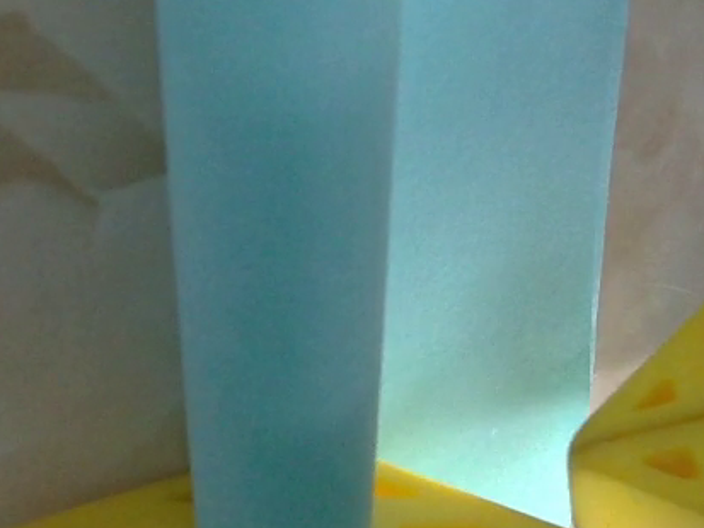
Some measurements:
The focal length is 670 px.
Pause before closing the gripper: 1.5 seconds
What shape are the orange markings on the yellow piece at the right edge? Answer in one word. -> Triangles
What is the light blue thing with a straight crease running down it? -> It looks like a folded piece of paper.
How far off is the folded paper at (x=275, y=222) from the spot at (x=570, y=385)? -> 8.8 cm
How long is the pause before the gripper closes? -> The pause is 1.5 seconds.
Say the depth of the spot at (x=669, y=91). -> 11.0 cm
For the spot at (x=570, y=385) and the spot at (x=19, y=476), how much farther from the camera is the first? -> 4.6 cm
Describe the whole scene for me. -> A light blue folded sheet stands upright in the middle of a close-up view. Yellow gripper fingers reach in from the bottom and right, and behind everything is a blurry beige and brown surface.
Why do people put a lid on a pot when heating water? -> A lid keeps the heat in, so the water boils sooner.
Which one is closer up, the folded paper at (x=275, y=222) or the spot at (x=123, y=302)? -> the folded paper at (x=275, y=222)
